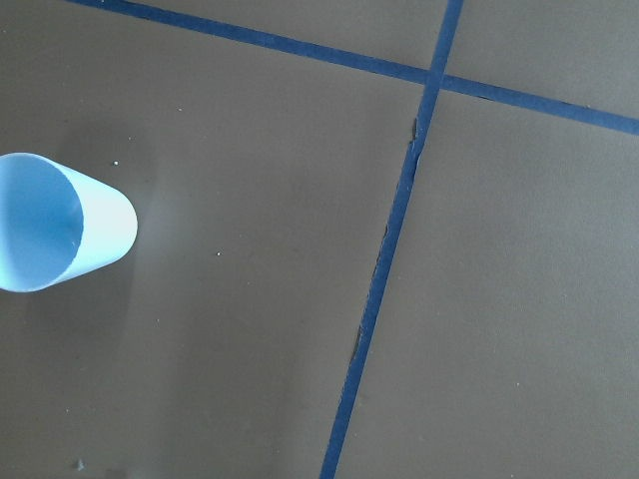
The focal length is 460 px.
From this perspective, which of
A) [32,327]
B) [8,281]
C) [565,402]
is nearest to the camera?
[8,281]

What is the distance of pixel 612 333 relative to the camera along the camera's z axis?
1.029 ft

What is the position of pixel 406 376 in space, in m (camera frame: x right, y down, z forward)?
(0.060, 0.097, 0.323)

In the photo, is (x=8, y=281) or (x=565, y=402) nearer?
(x=8, y=281)

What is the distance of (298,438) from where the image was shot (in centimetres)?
32.9

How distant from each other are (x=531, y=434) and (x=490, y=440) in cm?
2.8

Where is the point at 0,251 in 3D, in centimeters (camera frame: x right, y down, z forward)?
(-19.0, 0.8, 27.4)

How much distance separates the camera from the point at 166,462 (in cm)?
33.6

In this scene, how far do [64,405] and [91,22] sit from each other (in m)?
0.28

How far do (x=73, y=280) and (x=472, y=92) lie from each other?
31.6cm

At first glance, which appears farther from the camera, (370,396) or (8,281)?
(370,396)

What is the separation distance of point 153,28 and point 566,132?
300 millimetres

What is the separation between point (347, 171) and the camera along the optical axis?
1.064ft

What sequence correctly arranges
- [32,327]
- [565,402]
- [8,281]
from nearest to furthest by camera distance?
[8,281] < [565,402] < [32,327]

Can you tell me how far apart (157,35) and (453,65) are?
0.21 m

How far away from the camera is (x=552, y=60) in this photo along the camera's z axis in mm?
314

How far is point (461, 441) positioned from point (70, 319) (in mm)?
295

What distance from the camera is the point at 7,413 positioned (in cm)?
34.4

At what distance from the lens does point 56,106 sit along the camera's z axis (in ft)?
1.11

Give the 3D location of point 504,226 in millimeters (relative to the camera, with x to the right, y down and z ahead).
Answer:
(126, -8, 317)

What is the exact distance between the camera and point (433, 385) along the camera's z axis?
0.32 m

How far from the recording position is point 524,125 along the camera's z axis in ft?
1.03
